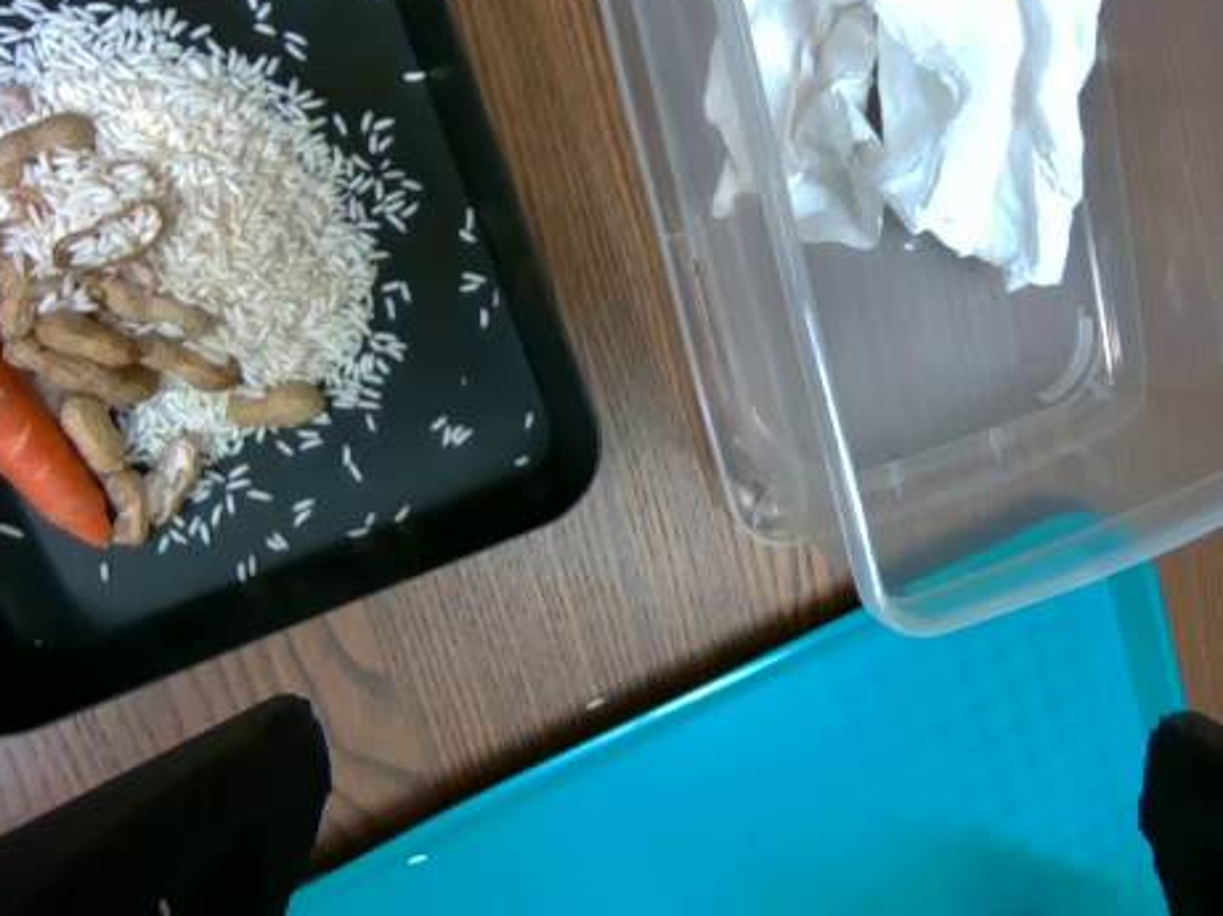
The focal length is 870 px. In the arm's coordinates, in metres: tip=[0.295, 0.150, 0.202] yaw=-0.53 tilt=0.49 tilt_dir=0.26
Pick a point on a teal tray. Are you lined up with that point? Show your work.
Teal tray: pixel (898, 773)
Going straight down, the gripper lands at: (517, 469)
Gap right in the image ≈ 0.150 m
Gap up in the image ≈ -0.133 m
Image right, in the arm's axes = (cos(yaw), sin(yaw)) = (cos(-0.53), sin(-0.53)) = (0.863, -0.506)
Image up, in the arm's axes = (-sin(yaw), cos(yaw)) = (0.506, 0.863)
Move = gap right · image right + gap up · image up = 0.150 · (0.863, -0.506) + (-0.133) · (0.506, 0.863) = (0.062, -0.191) m
New position = tip + move = (0.295, 0.150) + (0.062, -0.191) = (0.357, -0.041) m
Distance to move = √(0.062² + (-0.191)²) = 0.201 m
Lined up (within 0.02 m)? 0.201 ≥ 0.02, so no
